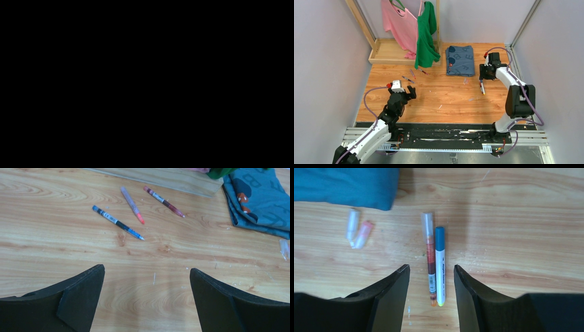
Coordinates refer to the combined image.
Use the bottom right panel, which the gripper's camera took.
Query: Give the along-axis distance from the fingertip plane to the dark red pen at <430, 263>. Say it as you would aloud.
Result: Thirty-six millimetres
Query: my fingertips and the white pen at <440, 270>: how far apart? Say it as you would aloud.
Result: Fifty-eight millimetres
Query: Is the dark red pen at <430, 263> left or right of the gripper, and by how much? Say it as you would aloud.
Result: Four millimetres to the left
